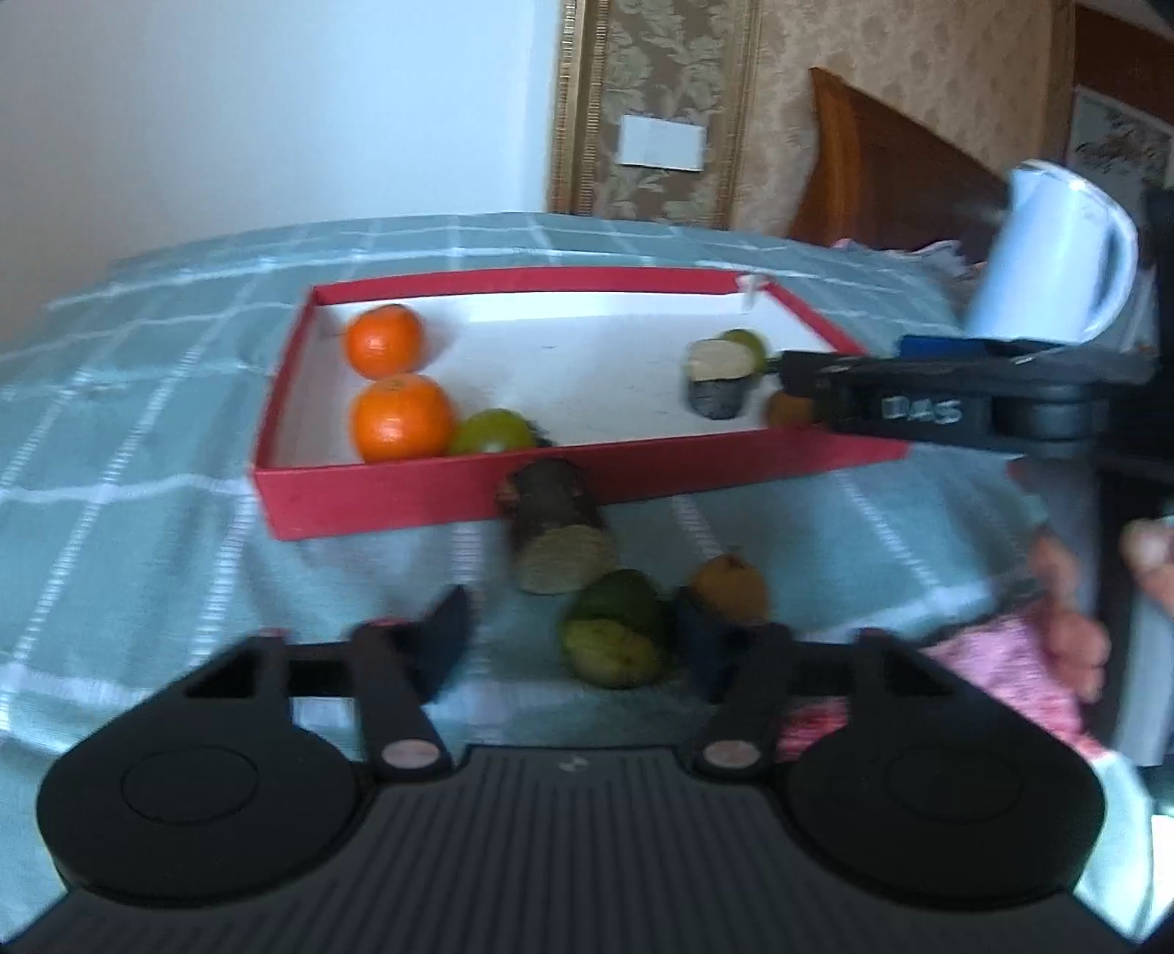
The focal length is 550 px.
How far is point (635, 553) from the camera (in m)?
0.195
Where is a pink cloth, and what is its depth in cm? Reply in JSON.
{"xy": [1000, 657], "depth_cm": 13.6}
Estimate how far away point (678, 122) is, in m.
0.807
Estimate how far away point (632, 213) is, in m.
0.876
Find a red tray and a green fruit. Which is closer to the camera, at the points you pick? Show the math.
Red tray: at (580, 349), depth ≈ 31.4 cm
Green fruit: at (491, 432), depth ≈ 19.1 cm
Compare the depths: 19.1 < 31.4
Closer to the camera: green fruit
